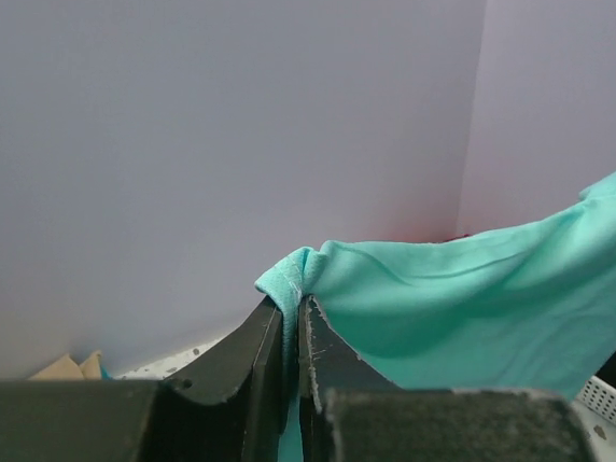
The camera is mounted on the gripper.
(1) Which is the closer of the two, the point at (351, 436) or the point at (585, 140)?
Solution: The point at (351, 436).
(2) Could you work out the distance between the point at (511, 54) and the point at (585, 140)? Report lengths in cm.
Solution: Approximately 25.5 cm.
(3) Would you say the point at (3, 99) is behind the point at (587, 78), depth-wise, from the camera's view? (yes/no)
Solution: No.
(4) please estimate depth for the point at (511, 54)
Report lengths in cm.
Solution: Approximately 92.1 cm.
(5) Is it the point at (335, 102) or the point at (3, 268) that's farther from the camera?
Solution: The point at (335, 102).
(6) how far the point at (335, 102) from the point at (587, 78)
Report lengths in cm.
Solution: Approximately 49.2 cm.
